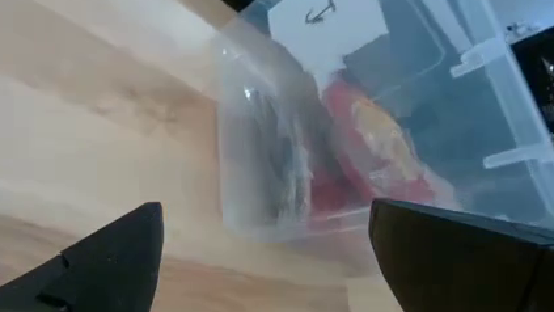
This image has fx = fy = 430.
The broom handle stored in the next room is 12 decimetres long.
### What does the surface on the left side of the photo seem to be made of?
It seems to be made of light-coloured wood.

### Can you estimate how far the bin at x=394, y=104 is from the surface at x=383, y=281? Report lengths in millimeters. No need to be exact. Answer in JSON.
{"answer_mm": 232}

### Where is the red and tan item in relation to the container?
The red and tan item is inside the container.

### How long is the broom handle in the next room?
12 decimetres

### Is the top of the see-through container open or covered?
open

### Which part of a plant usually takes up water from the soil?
the roots

